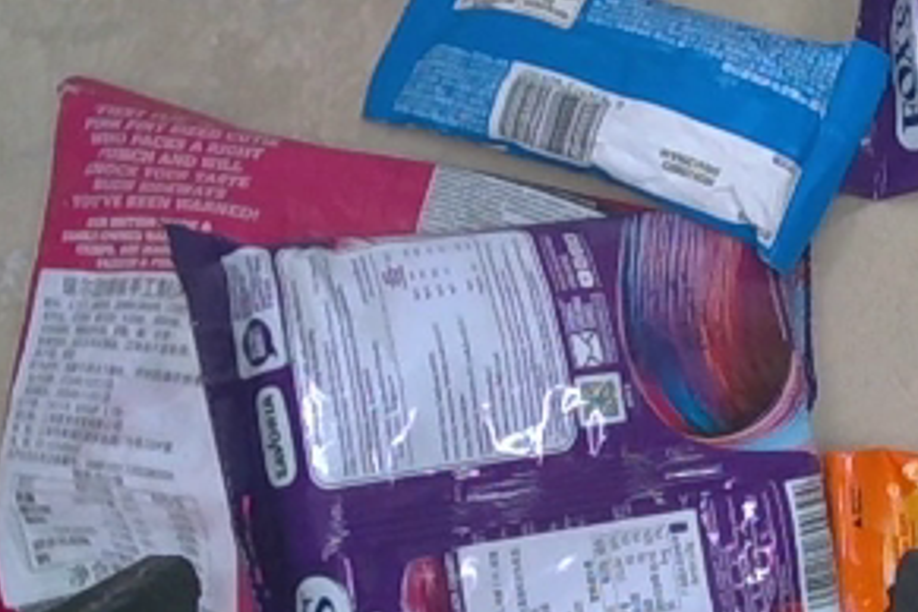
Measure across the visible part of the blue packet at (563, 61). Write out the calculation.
True size: about 13.4 cm
Edges: (407, 5), (849, 165)
Size in pixels = sqrt((849 - 407)^2 + (165 - 5)^2) = 470 px
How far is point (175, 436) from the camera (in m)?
0.299
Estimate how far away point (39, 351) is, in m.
0.325
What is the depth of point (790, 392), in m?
0.312
